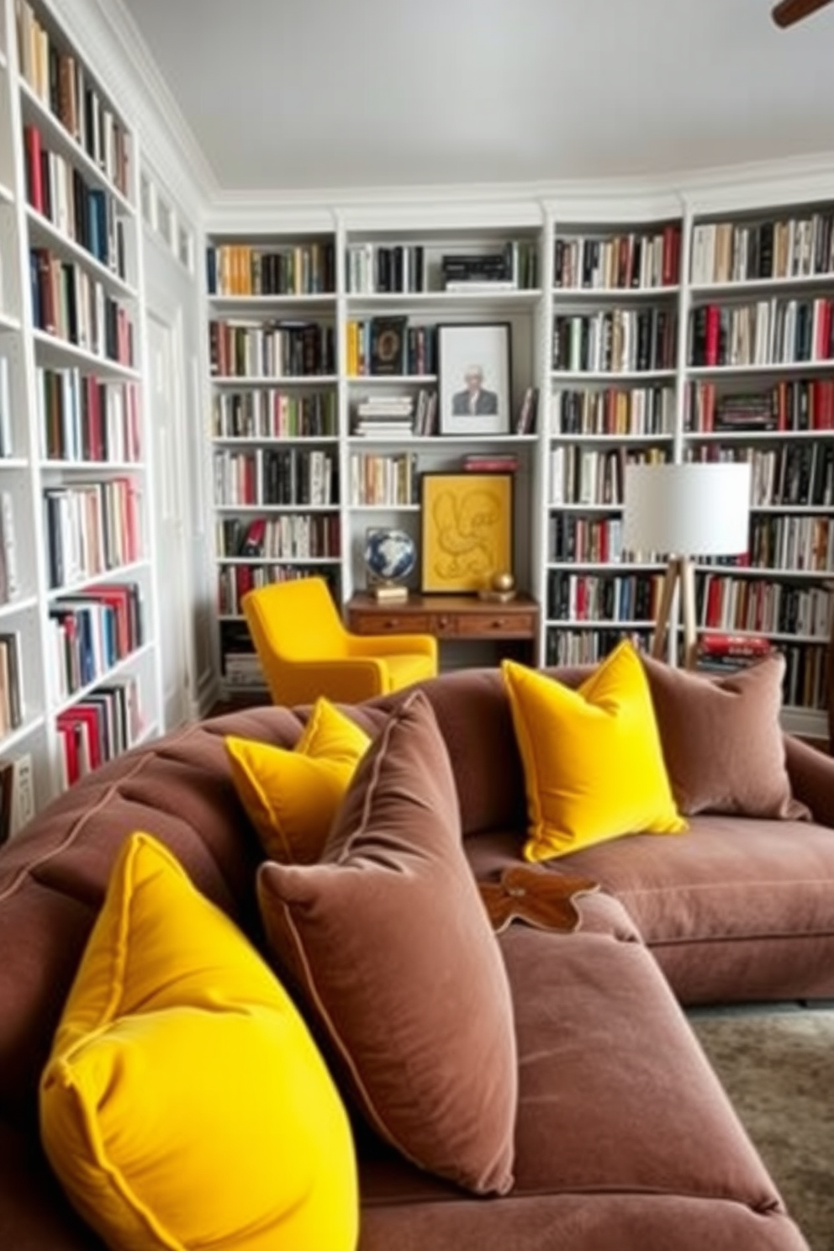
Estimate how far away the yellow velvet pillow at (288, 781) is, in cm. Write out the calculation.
Edge pixels: (250, 740), (303, 865)
True span ≈ 20.5 cm
Span in pixels = √((303 - 250)² + (865 - 740)²) = 136 px
Focal length ≈ 870 px
Distance = focal length × true span / span in pixels = 870 × 20.5 / 136 = 131.1 cm
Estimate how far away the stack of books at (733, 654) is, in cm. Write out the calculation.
Edge pixels: (696, 644), (772, 653)
True span ≈ 34.6 cm
Span in pixels = √((772 - 696)² + (653 - 644)²) = 77 px
Distance = focal length × true span / span in pixels = 870 × 34.6 / 77 = 390.9 cm
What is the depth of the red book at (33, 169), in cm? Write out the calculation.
Edge pixels: (32, 127), (37, 211)
True span ≈ 22.5 cm
Span in pixels = √((37 - 32)² + (211 - 127)²) = 84 px
Distance = focal length × true span / span in pixels = 870 × 22.5 / 84 = 233.0 cm
